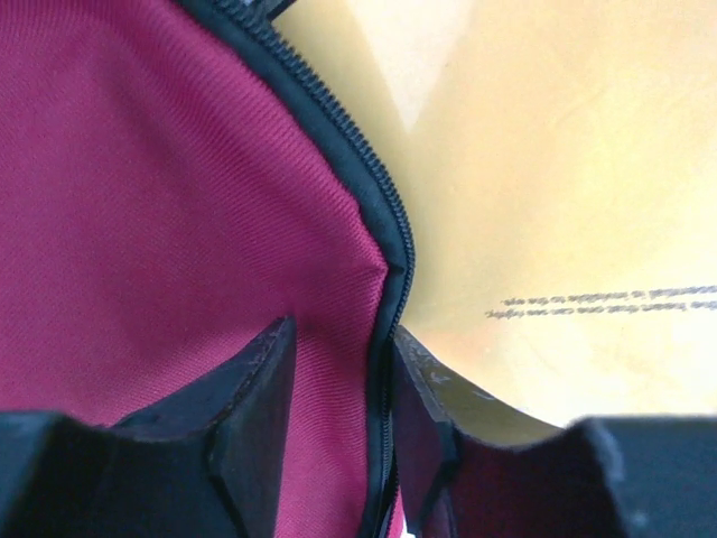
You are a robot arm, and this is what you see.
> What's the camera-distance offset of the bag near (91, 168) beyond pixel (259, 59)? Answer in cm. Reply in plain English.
2.2 cm farther.
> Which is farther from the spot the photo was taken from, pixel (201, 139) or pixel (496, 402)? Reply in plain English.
Probably pixel (201, 139).
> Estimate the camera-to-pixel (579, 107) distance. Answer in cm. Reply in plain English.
Maybe 11.6 cm.
